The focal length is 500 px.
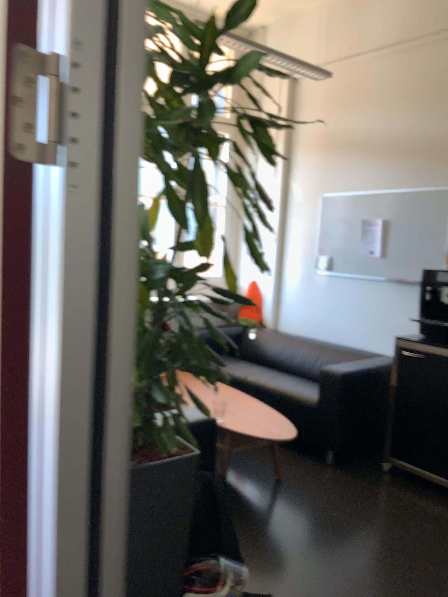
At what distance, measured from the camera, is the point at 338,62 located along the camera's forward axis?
13.9ft

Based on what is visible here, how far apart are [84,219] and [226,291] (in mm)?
995

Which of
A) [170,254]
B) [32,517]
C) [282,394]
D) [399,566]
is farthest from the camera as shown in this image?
[282,394]

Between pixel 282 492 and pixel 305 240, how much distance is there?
2396 millimetres

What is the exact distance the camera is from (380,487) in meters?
3.09

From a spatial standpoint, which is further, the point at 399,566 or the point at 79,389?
the point at 399,566

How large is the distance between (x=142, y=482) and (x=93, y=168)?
3.91 ft

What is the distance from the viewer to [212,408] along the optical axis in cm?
290

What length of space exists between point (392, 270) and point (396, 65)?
1.56 metres

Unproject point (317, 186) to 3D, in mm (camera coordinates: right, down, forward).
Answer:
(822, -981, 4492)

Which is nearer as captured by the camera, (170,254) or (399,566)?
(170,254)

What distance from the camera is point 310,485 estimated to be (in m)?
3.06

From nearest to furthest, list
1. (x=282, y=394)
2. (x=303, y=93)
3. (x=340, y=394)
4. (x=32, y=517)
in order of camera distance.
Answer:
(x=32, y=517)
(x=340, y=394)
(x=282, y=394)
(x=303, y=93)

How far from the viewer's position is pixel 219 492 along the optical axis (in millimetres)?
2080

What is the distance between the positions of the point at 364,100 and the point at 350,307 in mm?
1690

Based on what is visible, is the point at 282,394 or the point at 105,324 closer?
the point at 105,324

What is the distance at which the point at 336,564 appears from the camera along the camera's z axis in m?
2.30

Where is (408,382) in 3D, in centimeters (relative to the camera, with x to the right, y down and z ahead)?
(116, 54, 319)

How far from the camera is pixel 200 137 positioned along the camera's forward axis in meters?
1.42

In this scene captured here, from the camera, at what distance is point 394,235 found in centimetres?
389

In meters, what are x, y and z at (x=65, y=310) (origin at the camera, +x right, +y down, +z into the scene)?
(-0.19, 0.02, 0.60)

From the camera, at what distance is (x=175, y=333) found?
4.75 ft

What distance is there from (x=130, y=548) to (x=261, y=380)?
225cm
